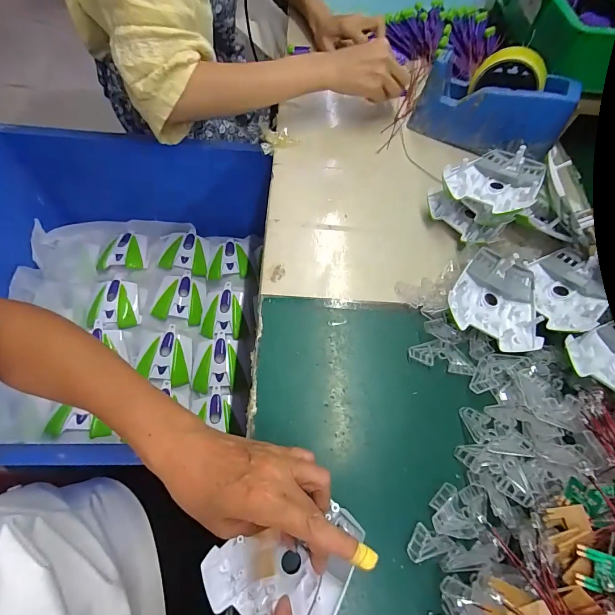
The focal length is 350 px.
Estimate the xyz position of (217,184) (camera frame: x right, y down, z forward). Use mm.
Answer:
(-164, -224, 628)

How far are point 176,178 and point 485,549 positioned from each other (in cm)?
67.5

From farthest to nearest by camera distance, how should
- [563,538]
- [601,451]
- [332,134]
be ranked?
[332,134]
[601,451]
[563,538]

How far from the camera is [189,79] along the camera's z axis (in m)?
0.422

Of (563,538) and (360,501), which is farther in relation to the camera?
(360,501)

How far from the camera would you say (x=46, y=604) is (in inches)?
10.91

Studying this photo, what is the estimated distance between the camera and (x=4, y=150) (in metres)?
0.550

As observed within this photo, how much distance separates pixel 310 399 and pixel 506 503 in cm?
18.8

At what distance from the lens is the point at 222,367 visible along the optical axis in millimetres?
591

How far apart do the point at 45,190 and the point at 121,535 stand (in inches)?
23.01

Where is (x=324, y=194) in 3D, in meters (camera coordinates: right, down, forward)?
(0.023, -0.154, 0.473)

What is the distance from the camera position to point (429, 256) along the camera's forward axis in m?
0.425

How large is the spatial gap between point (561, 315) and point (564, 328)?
0.016 m

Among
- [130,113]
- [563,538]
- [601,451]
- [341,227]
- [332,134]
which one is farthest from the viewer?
[130,113]

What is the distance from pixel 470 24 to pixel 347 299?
23.06 inches

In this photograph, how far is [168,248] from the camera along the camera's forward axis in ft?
2.293

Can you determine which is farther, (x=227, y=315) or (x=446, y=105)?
(x=227, y=315)

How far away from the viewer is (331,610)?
10.03 inches

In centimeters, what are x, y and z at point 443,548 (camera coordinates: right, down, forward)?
(11.2, 19.8, 28.4)

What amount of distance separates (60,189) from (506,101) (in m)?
0.732

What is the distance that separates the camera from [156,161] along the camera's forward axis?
600 millimetres

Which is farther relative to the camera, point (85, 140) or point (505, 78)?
point (85, 140)

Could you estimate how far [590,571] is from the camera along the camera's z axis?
23.6 cm
